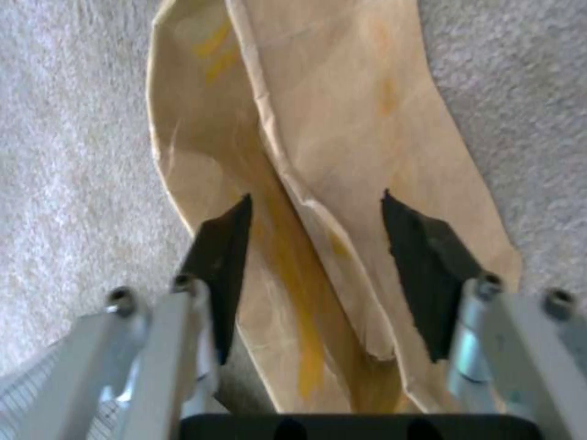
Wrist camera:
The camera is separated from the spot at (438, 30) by 5 inches.
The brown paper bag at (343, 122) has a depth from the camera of 6 inches.
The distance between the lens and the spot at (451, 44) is 5 inches.
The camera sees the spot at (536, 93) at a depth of 5 inches.
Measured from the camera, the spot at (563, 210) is 5 inches away.
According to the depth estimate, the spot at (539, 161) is 5 inches from the camera.
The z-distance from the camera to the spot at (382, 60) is 5 inches.
